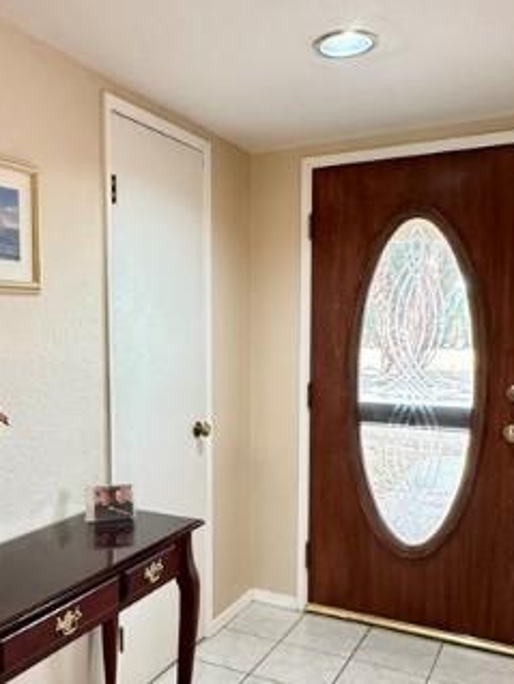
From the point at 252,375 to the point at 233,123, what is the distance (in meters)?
1.18

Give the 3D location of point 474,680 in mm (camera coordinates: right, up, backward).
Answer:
(845, -1348, -2641)

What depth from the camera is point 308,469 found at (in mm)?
3187

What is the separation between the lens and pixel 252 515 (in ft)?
10.9

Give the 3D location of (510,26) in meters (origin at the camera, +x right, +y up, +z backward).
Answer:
(0.71, 0.88, -2.01)

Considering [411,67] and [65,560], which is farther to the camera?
[411,67]

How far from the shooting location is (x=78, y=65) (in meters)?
2.14

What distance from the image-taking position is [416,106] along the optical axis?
8.76ft

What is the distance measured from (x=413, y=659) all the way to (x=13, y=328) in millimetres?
2146

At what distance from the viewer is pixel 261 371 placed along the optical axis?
328 centimetres

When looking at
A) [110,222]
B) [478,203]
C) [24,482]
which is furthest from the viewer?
[478,203]

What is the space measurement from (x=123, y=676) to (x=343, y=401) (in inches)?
58.9

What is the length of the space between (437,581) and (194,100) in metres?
2.25

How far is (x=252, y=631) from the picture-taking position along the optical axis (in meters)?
3.00

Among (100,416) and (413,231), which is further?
(413,231)

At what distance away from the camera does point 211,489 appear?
2935mm

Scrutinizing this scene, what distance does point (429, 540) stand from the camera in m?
2.96

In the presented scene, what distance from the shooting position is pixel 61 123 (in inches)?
81.2

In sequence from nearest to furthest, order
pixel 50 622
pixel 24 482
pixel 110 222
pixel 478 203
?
1. pixel 50 622
2. pixel 24 482
3. pixel 110 222
4. pixel 478 203

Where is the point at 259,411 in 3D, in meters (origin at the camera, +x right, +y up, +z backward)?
(-0.01, -0.36, -3.30)

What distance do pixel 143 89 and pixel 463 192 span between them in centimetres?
137

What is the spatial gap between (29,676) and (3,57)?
1.81 meters

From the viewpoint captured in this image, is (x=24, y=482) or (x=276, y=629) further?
(x=276, y=629)
